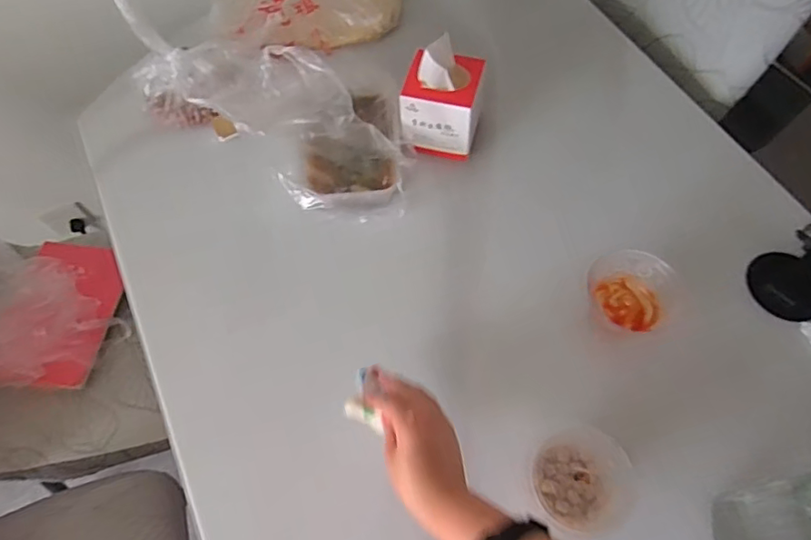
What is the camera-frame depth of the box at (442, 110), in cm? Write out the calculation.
Edges: (453, 54), (433, 155)
True span across the view ~ 13.8 cm
Span in pixels = sqrt((453 - 433)**2 + (155 - 54)**2) = 103 px
Focal length ~ 570 px
Depth = focal length * true span / span in pixels = 570 * 13.8 / 103 = 76.4 cm
